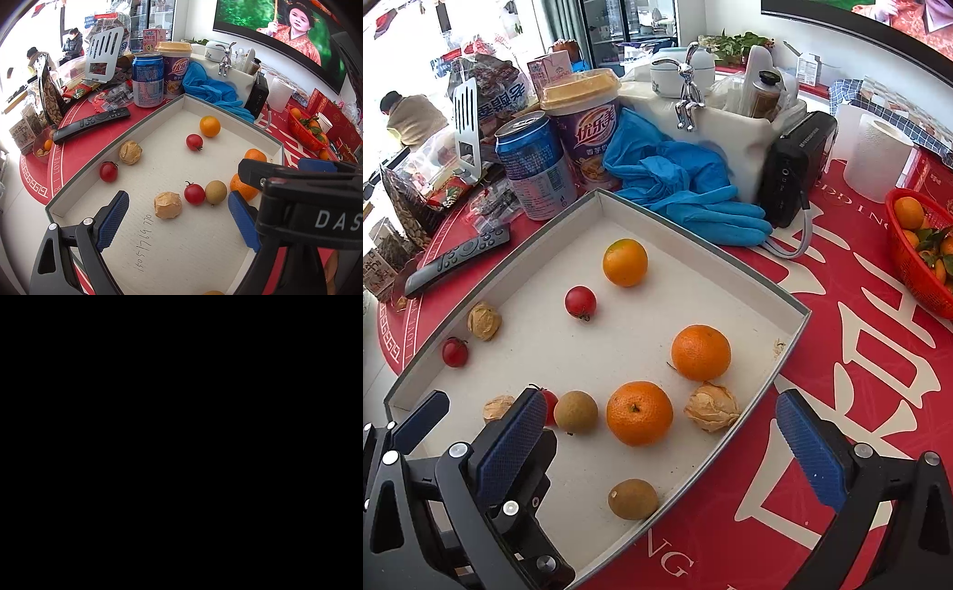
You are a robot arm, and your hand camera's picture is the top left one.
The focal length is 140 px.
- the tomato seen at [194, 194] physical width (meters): 0.025
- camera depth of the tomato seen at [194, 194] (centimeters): 14.1
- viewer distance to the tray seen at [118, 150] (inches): 6.6
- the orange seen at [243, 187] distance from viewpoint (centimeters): 14.0
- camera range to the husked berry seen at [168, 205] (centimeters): 12.6
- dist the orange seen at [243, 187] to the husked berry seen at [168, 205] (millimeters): 84
